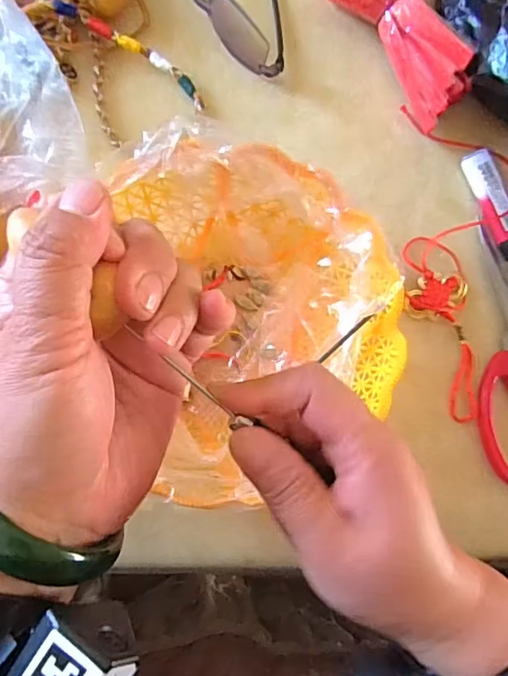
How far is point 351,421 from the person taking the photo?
20.2 centimetres

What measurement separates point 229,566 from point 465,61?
1.192ft

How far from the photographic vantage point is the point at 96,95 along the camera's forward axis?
14.46 inches

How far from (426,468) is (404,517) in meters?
0.170

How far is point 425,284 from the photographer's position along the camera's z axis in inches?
14.60

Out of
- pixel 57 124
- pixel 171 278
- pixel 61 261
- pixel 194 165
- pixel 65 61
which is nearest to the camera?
pixel 61 261

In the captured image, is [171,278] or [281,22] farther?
[281,22]

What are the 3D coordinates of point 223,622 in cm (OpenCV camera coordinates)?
(-3.4, 32.0, 55.4)

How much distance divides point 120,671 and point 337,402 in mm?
123

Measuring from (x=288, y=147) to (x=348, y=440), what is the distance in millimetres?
244

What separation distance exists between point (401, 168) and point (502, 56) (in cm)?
8.4

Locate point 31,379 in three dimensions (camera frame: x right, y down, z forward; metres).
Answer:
(-0.069, 0.013, 0.164)

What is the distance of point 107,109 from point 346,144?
0.163m

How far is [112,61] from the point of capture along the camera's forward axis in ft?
1.214

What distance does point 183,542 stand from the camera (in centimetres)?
32.9

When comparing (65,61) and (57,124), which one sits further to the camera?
(65,61)

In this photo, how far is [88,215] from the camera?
0.176 m

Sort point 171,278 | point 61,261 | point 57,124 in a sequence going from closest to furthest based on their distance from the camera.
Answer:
point 61,261
point 171,278
point 57,124

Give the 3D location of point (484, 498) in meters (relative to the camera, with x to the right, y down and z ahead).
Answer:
(0.166, 0.116, 0.364)

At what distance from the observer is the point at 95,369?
0.585ft

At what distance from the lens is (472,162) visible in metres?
0.392

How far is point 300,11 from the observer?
1.313ft
